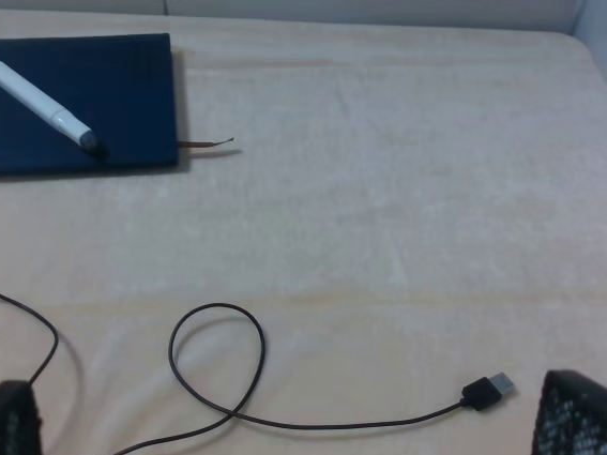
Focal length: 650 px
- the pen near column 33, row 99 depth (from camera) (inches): 20.1
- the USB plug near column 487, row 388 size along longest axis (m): 0.033
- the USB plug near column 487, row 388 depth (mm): 391
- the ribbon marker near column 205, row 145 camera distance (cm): 52.4
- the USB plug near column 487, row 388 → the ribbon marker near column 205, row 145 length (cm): 28.0
